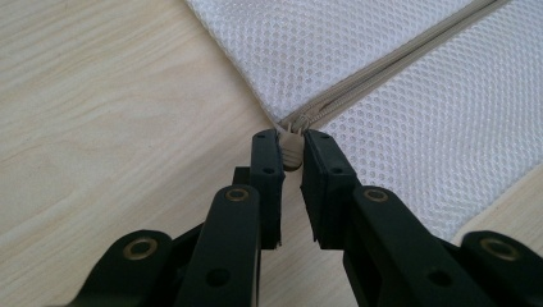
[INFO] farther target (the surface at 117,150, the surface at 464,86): The surface at 464,86
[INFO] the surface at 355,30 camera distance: 14.9 centimetres
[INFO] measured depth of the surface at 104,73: 13.7 centimetres
